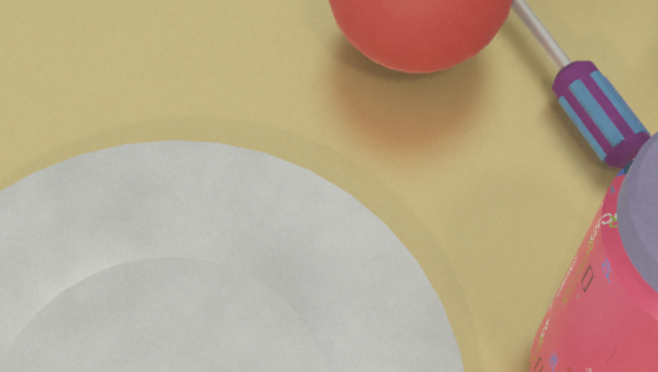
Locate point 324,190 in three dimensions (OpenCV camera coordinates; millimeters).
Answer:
(-2, 2, 404)

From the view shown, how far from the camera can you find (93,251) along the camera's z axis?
39.8 centimetres

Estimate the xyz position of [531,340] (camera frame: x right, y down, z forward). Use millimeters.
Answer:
(77, 59, 389)

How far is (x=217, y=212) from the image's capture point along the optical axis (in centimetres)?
40.3

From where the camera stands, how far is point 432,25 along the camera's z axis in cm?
39.9

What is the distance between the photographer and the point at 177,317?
38.8 cm

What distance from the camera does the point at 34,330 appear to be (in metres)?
0.384

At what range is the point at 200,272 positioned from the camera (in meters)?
0.397

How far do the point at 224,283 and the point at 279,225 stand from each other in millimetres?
32

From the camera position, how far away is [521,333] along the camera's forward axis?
0.391 metres

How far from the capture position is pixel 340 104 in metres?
0.443
